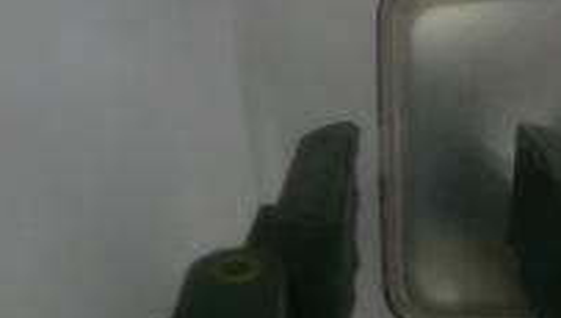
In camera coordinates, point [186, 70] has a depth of 7.1 inches.
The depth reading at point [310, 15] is 7.8 inches.
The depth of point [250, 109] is 7.1 inches.
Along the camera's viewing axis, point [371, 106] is 7.6 inches out.
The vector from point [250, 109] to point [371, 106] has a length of 1.6 inches.
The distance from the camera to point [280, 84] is 7.4 inches.
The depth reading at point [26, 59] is 6.8 inches.
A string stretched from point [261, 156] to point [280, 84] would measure 1.0 inches.
